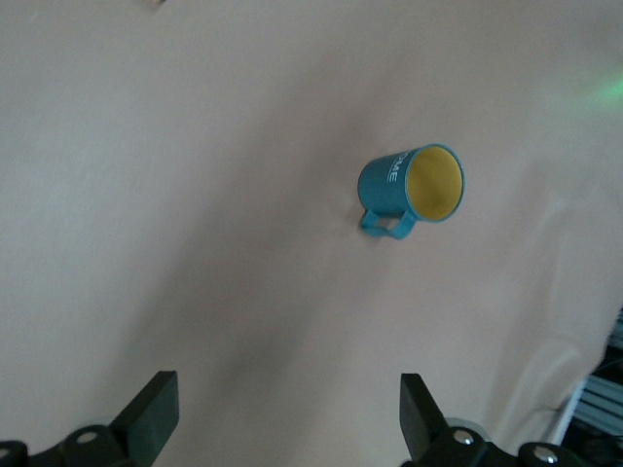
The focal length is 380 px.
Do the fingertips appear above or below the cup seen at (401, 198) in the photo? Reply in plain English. In the photo, the fingertips are below the cup seen at (401, 198).
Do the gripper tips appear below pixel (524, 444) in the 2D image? No.
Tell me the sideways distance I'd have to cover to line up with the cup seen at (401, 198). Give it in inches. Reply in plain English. Lining my fingers up with the cup seen at (401, 198) takes a sideways move of 3.8 inches right.
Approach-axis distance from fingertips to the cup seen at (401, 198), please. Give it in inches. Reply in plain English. Measured along the approach axis, the fingertips are short of the cup seen at (401, 198) by 8.7 inches.
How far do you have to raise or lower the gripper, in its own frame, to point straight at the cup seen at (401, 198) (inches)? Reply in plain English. According to the wrist camera, the cup seen at (401, 198) sits relative to the claw's center line at 3.2 inches up.
